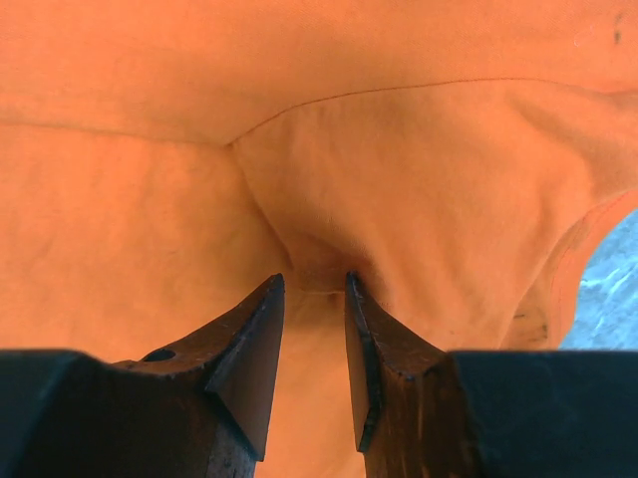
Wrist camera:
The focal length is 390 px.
Input: The surface at (179,172) vs the surface at (375,427), which is nearer the lens?
Output: the surface at (375,427)
Input: Give the 3D distance separating the surface at (335,74) and the surface at (179,172).
Output: around 6.1 cm
Input: For this image, determine the depth of the surface at (100,124).
Output: around 11.3 cm
Input: Which one is more in the foreground, the surface at (567,22) or the surface at (335,74)?
Output: the surface at (335,74)
Input: Calculate the distance from the surface at (100,124) to the surface at (432,315).
Output: around 16.4 cm
